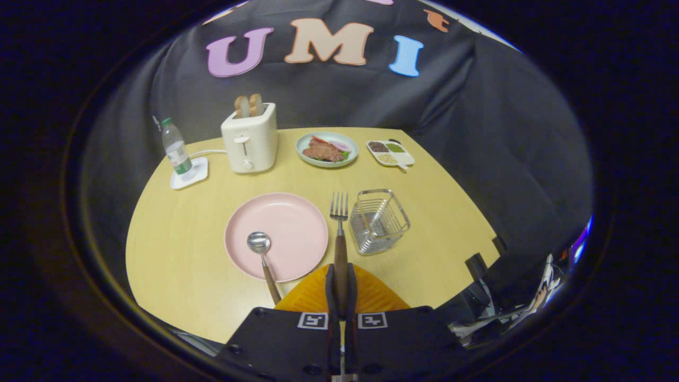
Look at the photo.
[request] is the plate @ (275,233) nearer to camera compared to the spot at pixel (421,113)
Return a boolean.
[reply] true
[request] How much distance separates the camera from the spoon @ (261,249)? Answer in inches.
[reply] The depth is 10.8 inches.
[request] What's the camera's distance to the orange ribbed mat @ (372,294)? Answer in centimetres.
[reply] Approximately 8.9 centimetres.
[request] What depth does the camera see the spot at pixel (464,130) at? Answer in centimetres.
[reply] The depth is 74.0 centimetres.
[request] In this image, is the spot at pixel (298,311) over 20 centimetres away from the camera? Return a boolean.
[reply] false
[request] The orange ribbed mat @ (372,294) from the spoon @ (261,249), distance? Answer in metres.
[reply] Close to 0.251 metres.
